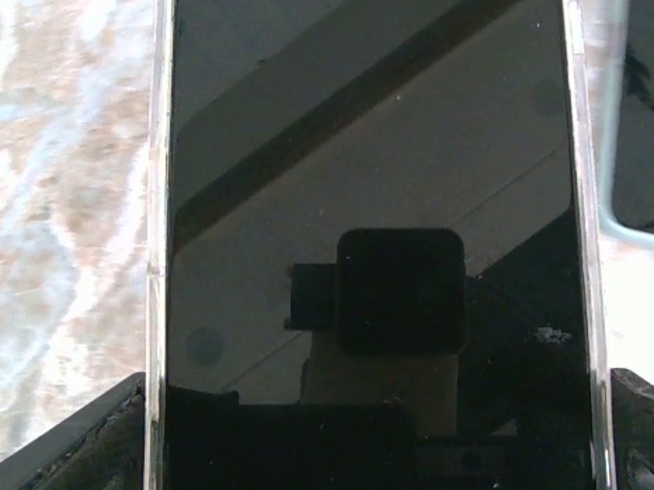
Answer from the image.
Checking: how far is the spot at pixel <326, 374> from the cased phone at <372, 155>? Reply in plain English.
Around 38 mm, point to point.
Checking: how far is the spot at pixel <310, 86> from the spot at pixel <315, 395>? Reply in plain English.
Around 53 mm, point to point.
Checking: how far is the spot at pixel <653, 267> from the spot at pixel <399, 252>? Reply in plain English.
Around 194 mm, point to point.
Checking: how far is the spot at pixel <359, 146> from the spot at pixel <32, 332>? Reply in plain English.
Around 197 mm, point to point.
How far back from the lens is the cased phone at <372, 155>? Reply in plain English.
The depth is 94 mm.
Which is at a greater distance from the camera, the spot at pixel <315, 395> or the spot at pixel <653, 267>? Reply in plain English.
The farther one is the spot at pixel <653, 267>.
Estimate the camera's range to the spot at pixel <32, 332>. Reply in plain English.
About 237 mm.
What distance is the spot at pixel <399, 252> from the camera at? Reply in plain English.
Estimated at 93 mm.
